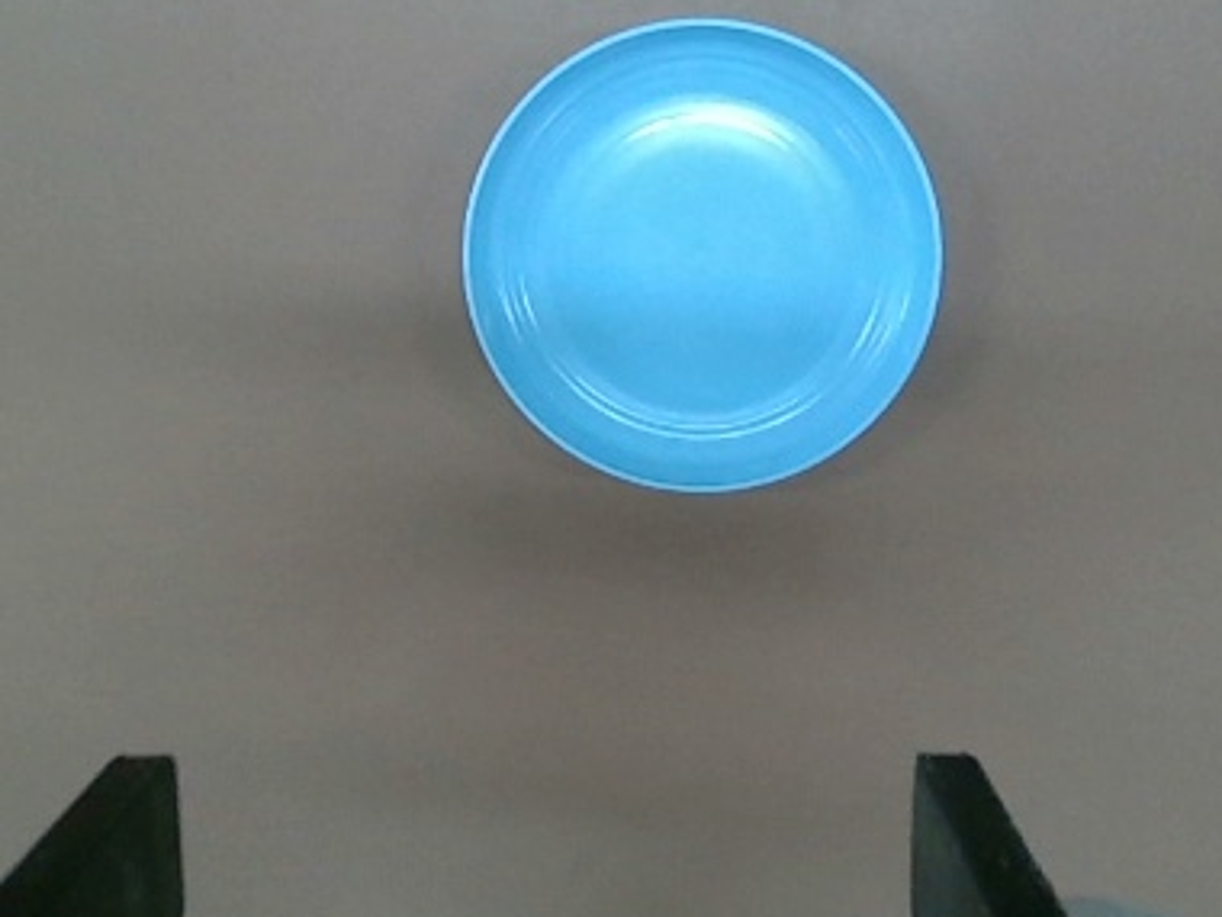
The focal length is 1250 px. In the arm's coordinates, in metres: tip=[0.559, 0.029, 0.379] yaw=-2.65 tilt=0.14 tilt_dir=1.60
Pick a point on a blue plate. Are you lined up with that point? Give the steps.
Blue plate: at (705, 252)
Where the gripper would land: (658, 267)
Error right in the image ≈ 0.020 m
Error up in the image ≈ 0.006 m
Image right, in the arm's axes = (cos(yaw), sin(yaw)) = (cos(-2.65), sin(-2.65)) = (-0.882, -0.472)
Image up, in the arm's axes = (-sin(yaw), cos(yaw)) = (0.472, -0.882)
Move = error right * image right + error up * image up = 0.020 * (-0.882, -0.472) + 0.006 * (0.472, -0.882) = (-0.015, -0.015) m
New position = tip + move = (0.559, 0.029) + (-0.015, -0.015) = (0.544, 0.014) m
Length of the move = sqrt((-0.015)^2 + (-0.015)^2) = 0.021 m
Lined up (within 0.02 m)? 0.021 >= 0.02, so no
